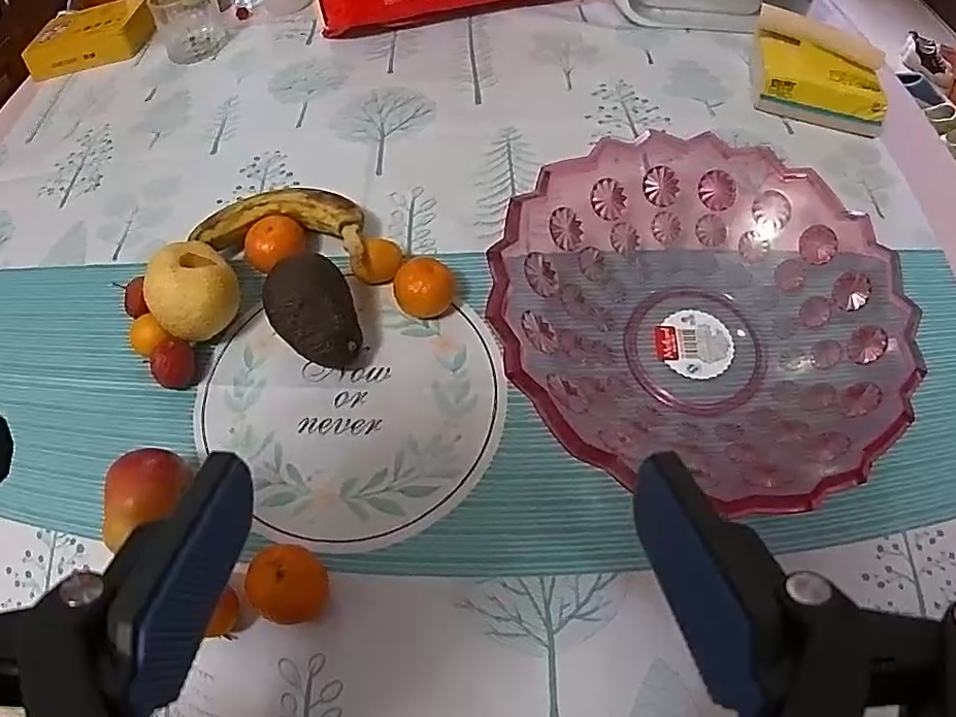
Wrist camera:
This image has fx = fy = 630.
What's the dark avocado seen at column 305, row 292's width?
(A) 9 cm
(B) 5 cm
(C) 3 cm
(B) 5 cm
Which is at less depth: the banana seen at column 317, row 208 or the red apple seen at column 144, row 483?
(A) the red apple
(B) the banana
(A) the red apple
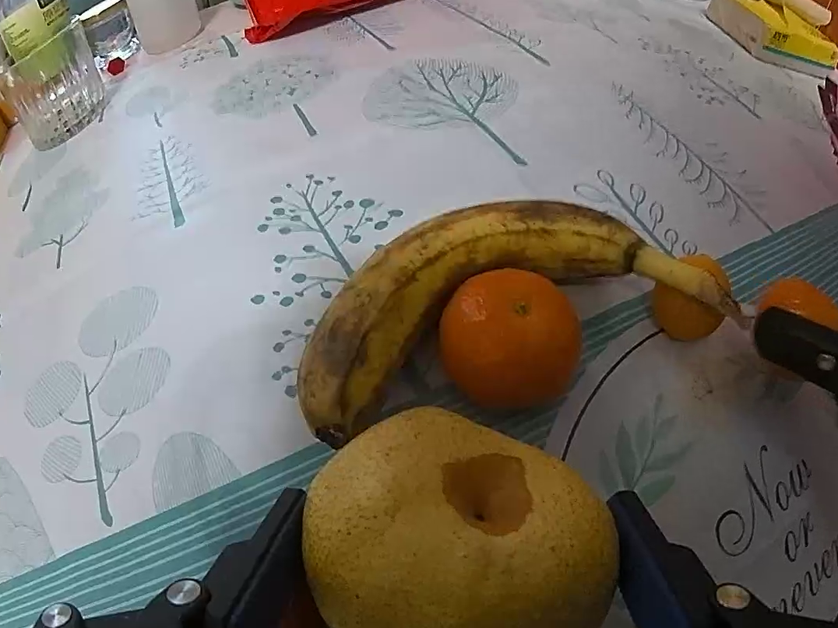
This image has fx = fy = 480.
What's the small orange seen at column 509, row 330's width?
(A) 4 cm
(B) 7 cm
(A) 4 cm
Which is at less depth: the big yellow pear seen at column 462, row 559 or the plastic bottle seen at column 172, row 28?
(A) the plastic bottle
(B) the big yellow pear
(B) the big yellow pear
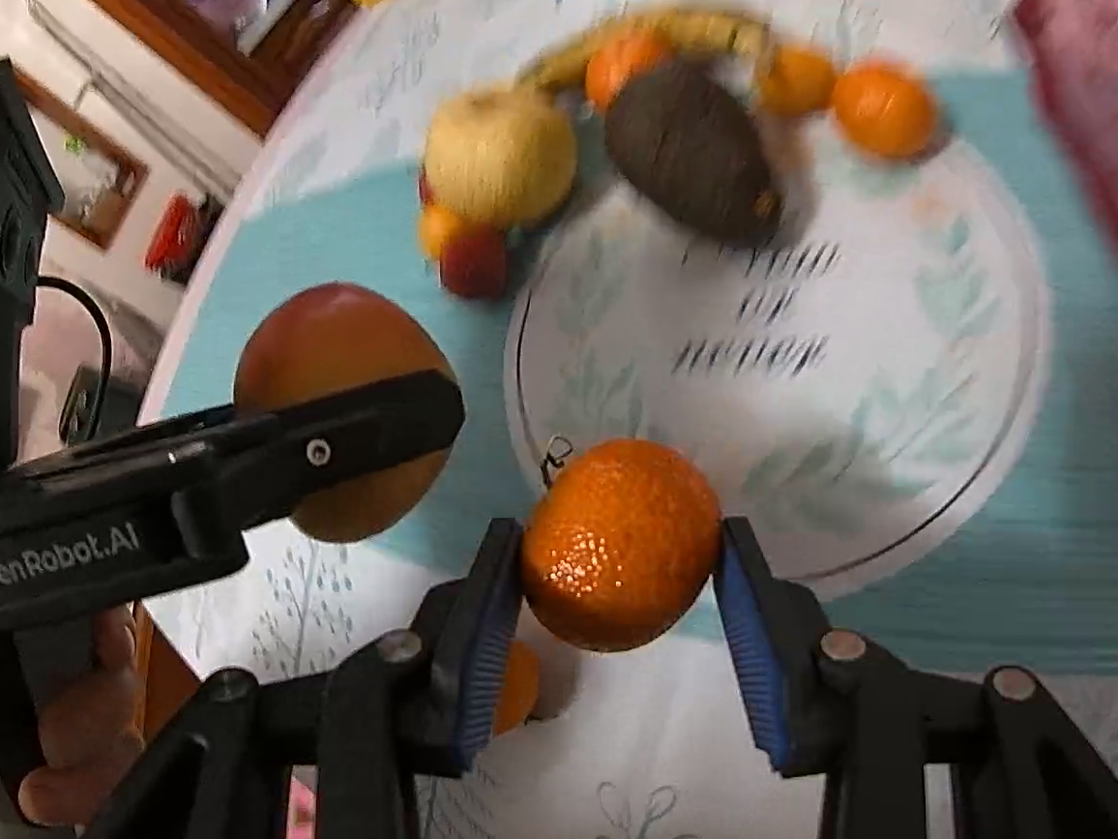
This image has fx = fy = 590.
What's the orange seen at column 618, row 549's width?
(A) 3 cm
(B) 6 cm
(A) 3 cm
Which is at less depth: the dark avocado seen at column 683, row 138 or the orange seen at column 618, row 549?
(A) the dark avocado
(B) the orange
(B) the orange
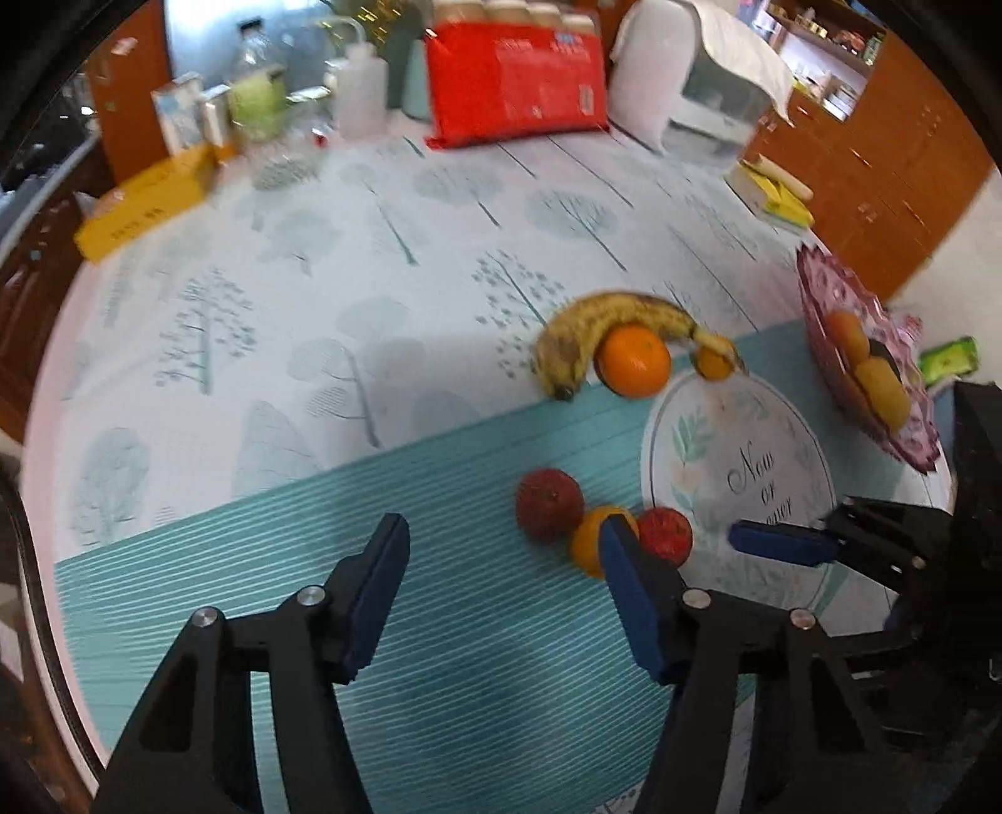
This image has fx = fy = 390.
What's the dark red fruit seen at column 548, row 498's width?
(A) 5 cm
(B) 3 cm
(B) 3 cm
Which is at less depth: the banana seen at column 568, row 343 or the teal placemat seen at column 502, row 694?
(A) the banana
(B) the teal placemat
(B) the teal placemat
